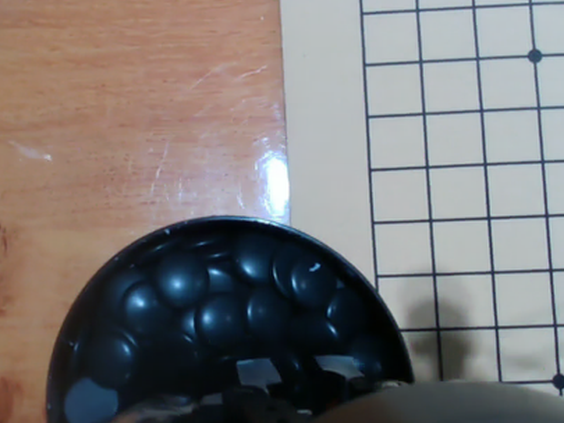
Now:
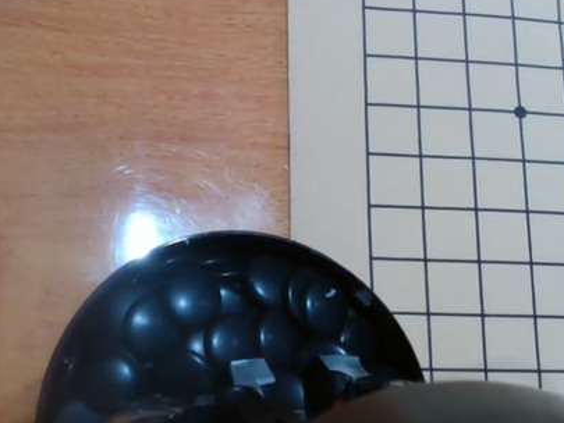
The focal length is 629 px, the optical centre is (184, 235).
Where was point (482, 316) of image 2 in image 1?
[492, 273]
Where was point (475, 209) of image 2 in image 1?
[484, 164]
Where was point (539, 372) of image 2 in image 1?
[556, 326]
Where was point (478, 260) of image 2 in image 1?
[488, 217]
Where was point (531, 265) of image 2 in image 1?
[547, 217]
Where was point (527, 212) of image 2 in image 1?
[542, 162]
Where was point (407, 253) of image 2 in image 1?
[411, 216]
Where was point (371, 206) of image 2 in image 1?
[372, 170]
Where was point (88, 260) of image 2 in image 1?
[98, 245]
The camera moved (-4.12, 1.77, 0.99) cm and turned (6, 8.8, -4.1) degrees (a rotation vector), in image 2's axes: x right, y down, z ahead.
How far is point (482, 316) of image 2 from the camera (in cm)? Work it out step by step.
Same point in image 1: (492, 273)
Lens distortion: small
With the camera's turn undone = (492, 273) rotated by (-6, -8.8, 4.1) degrees = (377, 353)
Parallax in x = 377 - 482 = -105 px
Pixels from centre = 377 - 184 = 193 px
Depth = (focal length × move right - pixels from centre × move ahead) / parallax = (629 × (-4.12) - 193 × 0.99) / (-105) = (-2591.48 - 191.07) / (-105) = -2782.55 / (-105) = 26.5 cm
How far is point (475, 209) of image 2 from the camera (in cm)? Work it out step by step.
Same point in image 1: (484, 164)
Lens distortion: small
With the camera's turn undone = (484, 164) rotated by (-6, -8.8, 4.1) degrees = (373, 249)
Parallax in x = 373 - 475 = -102 px
Pixels from centre = 373 - 184 = 189 px
Depth = (focal length × move right - pixels from centre × move ahead) / parallax = (629 × (-4.12) - 189 × 0.99) / (-102) = (-2591.48 - 187.11) / (-102) = -2778.59 / (-102) = 27.2 cm
